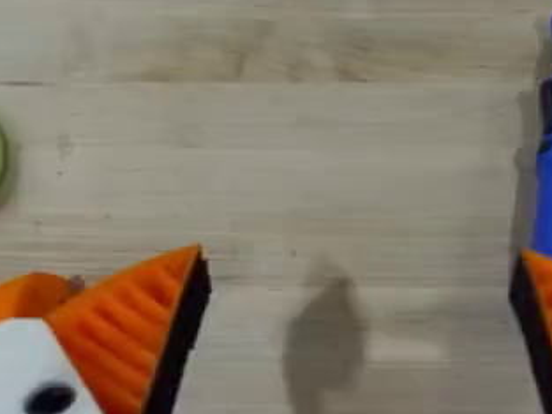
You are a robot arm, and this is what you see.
i need the depth for the surface at (346, 346)
(in centimeters) A rough figure will do.
40
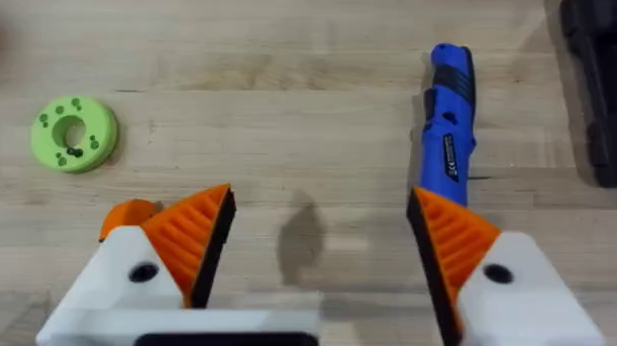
i need the depth for the surface at (510, 229)
(in centimeters) A rough figure will do.
40
